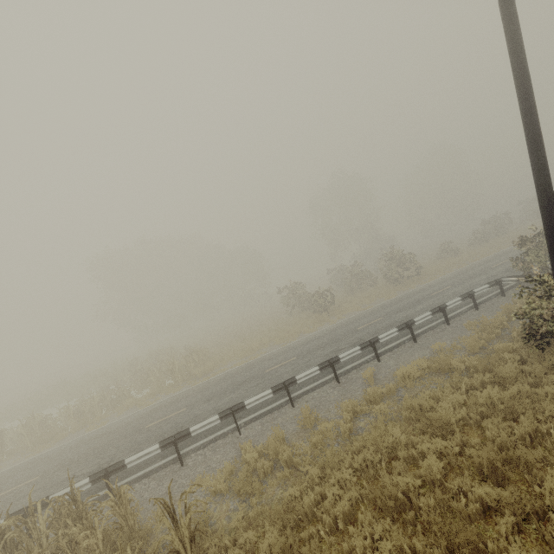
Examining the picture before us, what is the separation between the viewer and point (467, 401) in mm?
6906

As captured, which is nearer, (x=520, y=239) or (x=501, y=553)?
(x=501, y=553)

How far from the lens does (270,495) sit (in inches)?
257

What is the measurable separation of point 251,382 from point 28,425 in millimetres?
13938

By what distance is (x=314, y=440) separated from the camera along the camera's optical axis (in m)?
7.42

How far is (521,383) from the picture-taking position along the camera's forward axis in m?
6.87

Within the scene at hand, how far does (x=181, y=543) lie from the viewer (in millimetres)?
4965

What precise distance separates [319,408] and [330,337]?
7098mm

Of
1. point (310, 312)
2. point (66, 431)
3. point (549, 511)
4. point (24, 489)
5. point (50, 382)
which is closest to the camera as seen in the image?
point (549, 511)

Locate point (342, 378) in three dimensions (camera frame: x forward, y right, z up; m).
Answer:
(10.98, 2.59, -4.03)

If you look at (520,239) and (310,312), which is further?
(310,312)

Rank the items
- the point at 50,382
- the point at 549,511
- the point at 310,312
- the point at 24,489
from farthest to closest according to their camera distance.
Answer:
the point at 50,382, the point at 310,312, the point at 24,489, the point at 549,511

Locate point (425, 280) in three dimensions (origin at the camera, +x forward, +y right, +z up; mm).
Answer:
(24641, 13206, -270)

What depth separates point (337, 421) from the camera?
324 inches

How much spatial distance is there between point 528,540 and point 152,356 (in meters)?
28.2

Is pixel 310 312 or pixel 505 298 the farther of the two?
pixel 310 312

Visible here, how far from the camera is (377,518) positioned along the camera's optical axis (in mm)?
5051

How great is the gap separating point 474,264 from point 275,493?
78.5ft

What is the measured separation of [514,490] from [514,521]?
2.19 ft

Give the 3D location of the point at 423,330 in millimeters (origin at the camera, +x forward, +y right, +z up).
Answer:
(12758, 6758, -2452)
